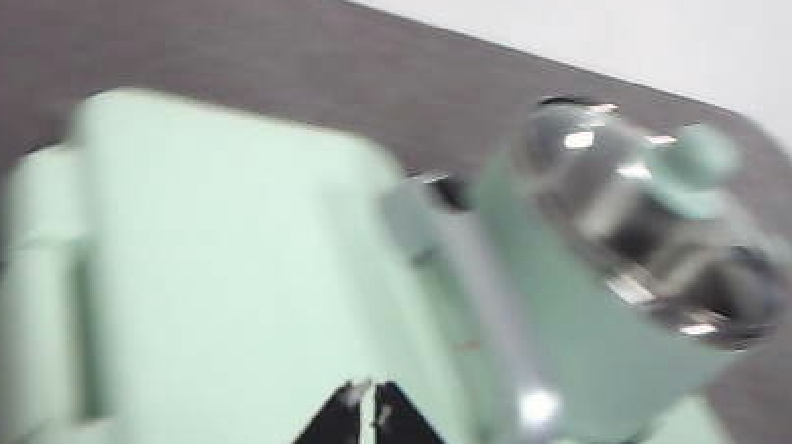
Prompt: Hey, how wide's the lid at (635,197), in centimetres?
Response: It measures about 14.8 cm.

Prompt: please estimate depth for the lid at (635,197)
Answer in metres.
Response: Looks like 0.422 m.

